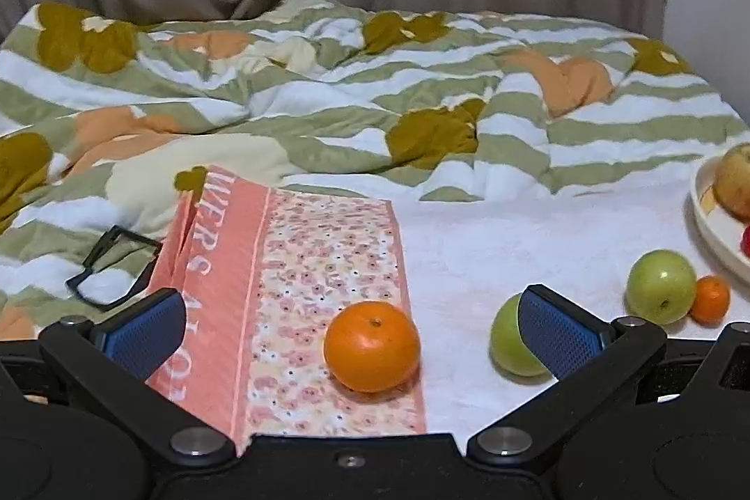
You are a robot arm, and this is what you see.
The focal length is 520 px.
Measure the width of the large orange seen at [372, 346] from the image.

5.7 cm

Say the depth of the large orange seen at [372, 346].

28.9 cm

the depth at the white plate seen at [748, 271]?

32.1 cm

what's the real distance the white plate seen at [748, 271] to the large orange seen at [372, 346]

30.6 cm

